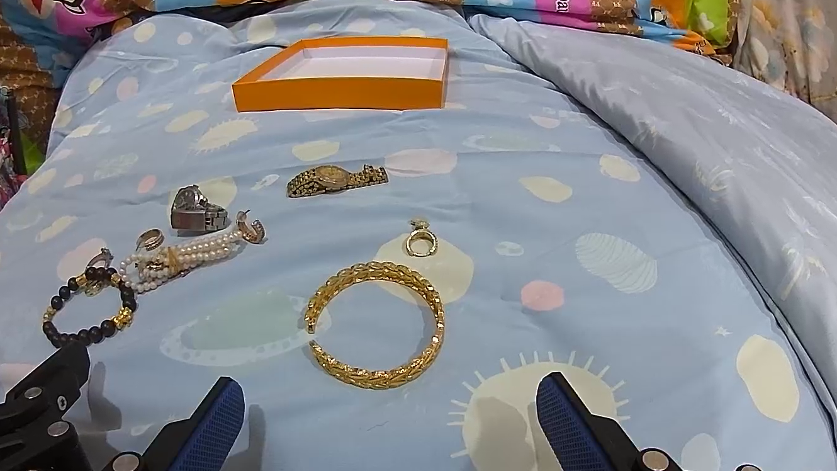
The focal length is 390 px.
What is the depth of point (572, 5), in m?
0.557
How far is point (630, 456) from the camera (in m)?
0.071
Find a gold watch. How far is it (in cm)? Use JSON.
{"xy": [325, 177], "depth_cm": 23.1}
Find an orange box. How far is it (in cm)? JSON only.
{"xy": [345, 64], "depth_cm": 44.9}
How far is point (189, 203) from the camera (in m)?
0.222
